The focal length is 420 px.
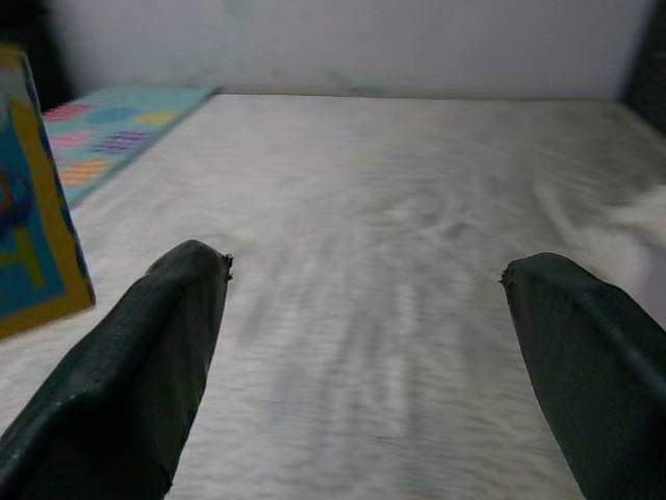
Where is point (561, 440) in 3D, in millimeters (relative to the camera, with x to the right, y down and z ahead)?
(44, 37, 81)

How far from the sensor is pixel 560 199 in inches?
32.30

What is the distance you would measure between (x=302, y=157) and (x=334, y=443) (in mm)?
690

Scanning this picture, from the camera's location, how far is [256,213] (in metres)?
0.811

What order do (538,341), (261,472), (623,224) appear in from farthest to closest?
(623,224)
(261,472)
(538,341)

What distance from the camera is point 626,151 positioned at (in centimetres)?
96.3

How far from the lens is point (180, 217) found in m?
0.811

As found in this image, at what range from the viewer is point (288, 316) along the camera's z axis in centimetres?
59.5

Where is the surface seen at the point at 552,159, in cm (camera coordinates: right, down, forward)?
(48.9, -19.6, 94.7)

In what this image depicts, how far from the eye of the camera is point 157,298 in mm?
72

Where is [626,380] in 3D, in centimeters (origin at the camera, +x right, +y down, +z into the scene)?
(4.4, 2.0, 6.3)

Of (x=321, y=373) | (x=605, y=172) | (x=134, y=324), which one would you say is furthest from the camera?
(x=605, y=172)

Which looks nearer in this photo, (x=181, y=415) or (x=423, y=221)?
(x=181, y=415)

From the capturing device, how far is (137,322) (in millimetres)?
66

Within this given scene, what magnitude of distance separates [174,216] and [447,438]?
619 mm

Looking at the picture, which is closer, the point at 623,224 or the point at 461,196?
the point at 623,224

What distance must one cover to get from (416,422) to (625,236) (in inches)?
15.12

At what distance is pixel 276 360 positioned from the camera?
0.535 metres

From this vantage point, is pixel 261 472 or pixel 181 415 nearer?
pixel 181 415

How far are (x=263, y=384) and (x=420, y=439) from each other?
0.188 m

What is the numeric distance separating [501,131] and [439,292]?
63.7 cm

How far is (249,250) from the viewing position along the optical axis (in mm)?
718

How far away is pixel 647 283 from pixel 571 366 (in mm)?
549
